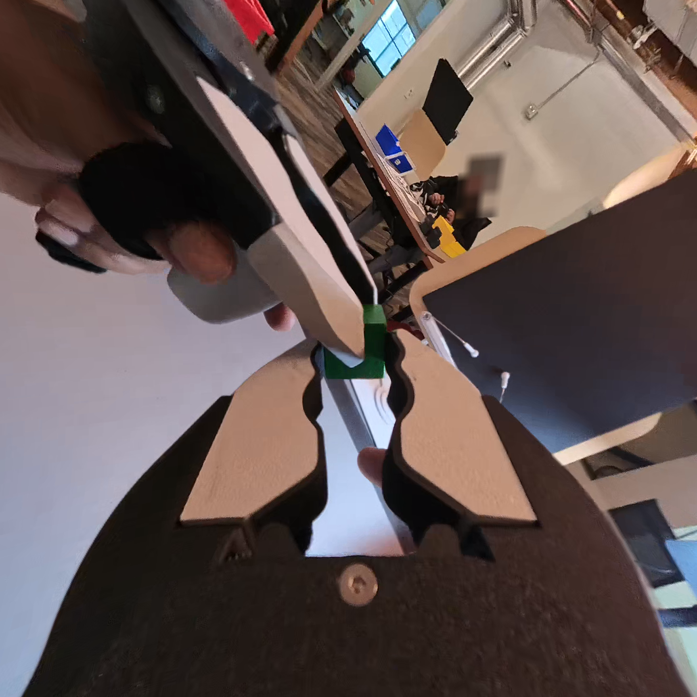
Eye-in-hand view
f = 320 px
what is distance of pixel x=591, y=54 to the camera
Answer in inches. 148.0
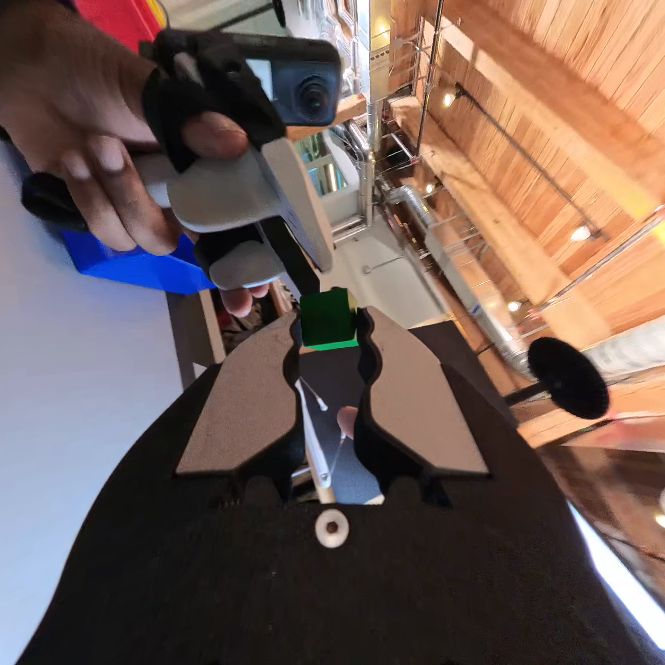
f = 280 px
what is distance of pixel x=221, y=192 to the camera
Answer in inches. 4.6
